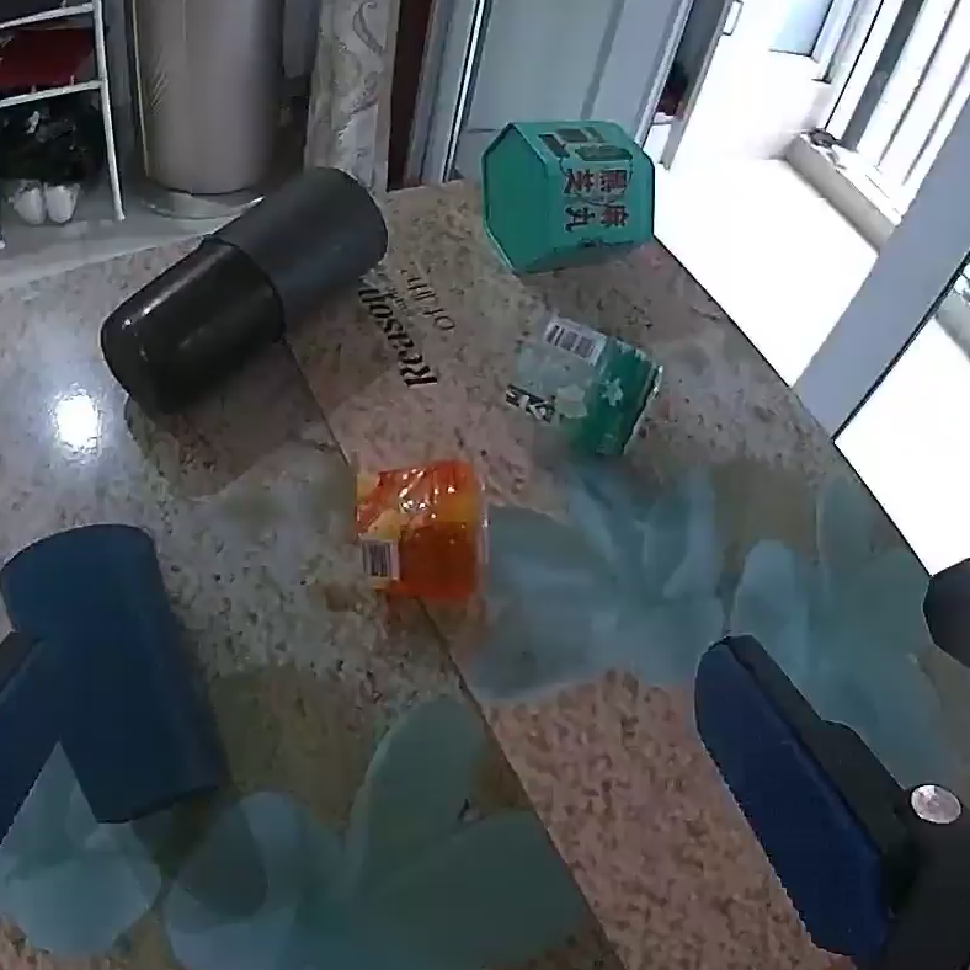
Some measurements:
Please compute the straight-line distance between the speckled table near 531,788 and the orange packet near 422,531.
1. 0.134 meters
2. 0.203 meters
1. 0.134 meters
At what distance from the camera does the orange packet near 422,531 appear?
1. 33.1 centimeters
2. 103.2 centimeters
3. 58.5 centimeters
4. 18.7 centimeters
1. 33.1 centimeters
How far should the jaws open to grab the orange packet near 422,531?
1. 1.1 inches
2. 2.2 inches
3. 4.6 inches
2. 2.2 inches
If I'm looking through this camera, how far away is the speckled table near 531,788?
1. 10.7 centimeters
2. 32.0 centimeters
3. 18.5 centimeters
2. 32.0 centimeters
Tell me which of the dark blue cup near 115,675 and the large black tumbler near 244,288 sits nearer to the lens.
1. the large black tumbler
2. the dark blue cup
2. the dark blue cup
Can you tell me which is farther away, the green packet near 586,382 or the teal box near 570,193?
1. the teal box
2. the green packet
1. the teal box
